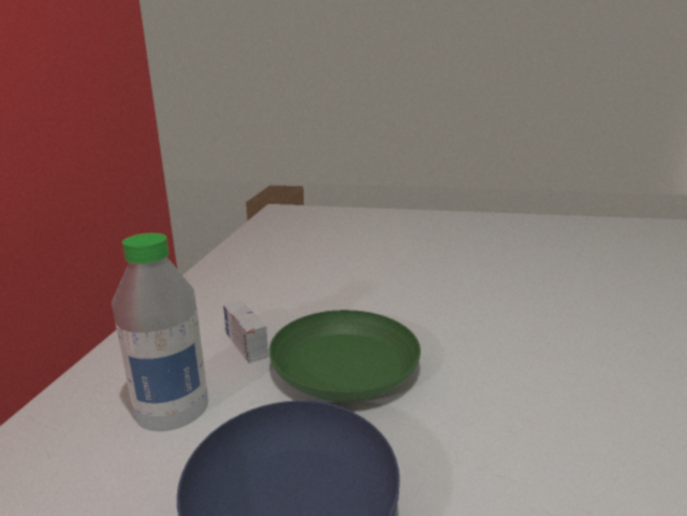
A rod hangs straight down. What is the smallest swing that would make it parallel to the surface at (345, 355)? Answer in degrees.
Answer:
90
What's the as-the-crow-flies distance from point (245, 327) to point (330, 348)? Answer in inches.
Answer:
3.5
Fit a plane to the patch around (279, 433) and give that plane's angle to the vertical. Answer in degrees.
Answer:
42
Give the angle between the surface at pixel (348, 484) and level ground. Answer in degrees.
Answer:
0
